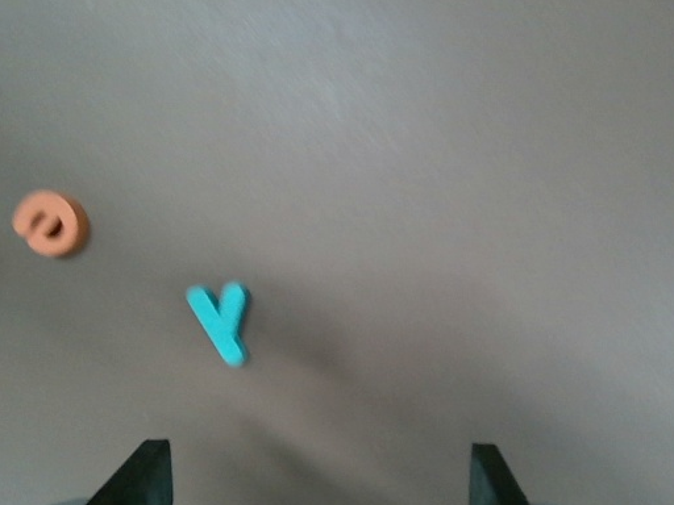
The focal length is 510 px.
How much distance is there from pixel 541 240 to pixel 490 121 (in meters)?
0.052

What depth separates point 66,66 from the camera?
0.702 ft

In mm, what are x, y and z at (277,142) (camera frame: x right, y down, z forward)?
(-24, -44, 209)

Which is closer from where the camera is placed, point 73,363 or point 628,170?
point 628,170

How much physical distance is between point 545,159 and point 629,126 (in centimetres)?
3.5

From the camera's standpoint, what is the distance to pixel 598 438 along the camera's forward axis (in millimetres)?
207

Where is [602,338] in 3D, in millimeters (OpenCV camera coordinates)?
(110, 36, 204)

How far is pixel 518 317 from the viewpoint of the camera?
20.6 cm

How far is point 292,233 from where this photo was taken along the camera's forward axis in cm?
21.1

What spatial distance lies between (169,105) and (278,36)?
0.052m

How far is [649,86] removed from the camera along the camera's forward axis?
19.5cm

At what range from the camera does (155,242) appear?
8.53 inches

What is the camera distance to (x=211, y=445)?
0.222 metres

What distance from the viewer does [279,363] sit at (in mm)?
216

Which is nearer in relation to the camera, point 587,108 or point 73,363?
point 587,108

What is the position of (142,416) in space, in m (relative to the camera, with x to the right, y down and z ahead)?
(-0.085, 0.072, 0.223)

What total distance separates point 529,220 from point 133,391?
183 mm

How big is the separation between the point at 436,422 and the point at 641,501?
0.095 m

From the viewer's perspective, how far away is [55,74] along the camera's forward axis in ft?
0.704

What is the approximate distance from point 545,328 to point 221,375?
0.138 metres
